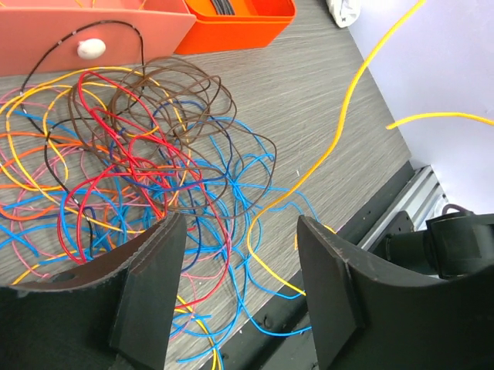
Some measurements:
Input: Relative to my gripper, is the orange tray located at column 33, row 25 on the left or the right?
Output: left
Input: Can you see if the orange bin located at column 258, row 21 is left of the fingertips? Reply YES or NO.
Output: NO
Input: Let me know the depth of the orange bin located at column 258, row 21. Use inches.
Output: 13.6
Input: what is distance of the orange tray located at column 33, row 25 to the camera
Use inches.
Output: 7.7
